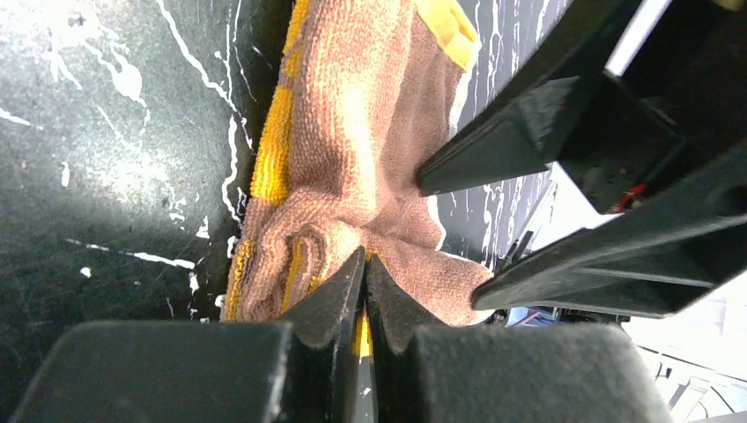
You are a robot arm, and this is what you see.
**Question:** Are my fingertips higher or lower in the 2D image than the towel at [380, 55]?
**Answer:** Lower

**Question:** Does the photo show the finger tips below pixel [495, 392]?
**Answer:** Nope

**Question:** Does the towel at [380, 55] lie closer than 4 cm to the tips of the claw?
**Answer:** Nope

